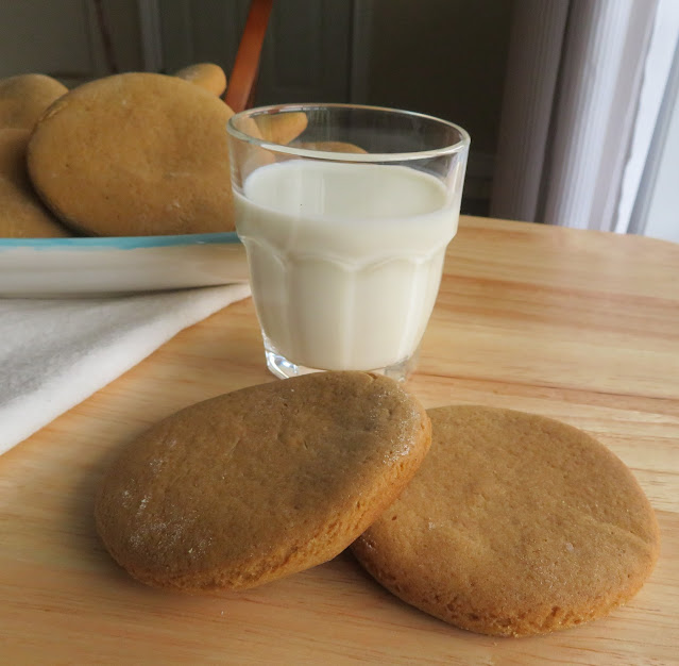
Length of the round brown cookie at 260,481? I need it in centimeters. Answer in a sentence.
The estimated length of the round brown cookie at 260,481 is 9.4 cm.

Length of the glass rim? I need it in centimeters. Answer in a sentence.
The estimated length of the glass rim is 7.9 cm.

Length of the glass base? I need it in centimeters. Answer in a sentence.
The estimated length of the glass base is 5.4 cm.

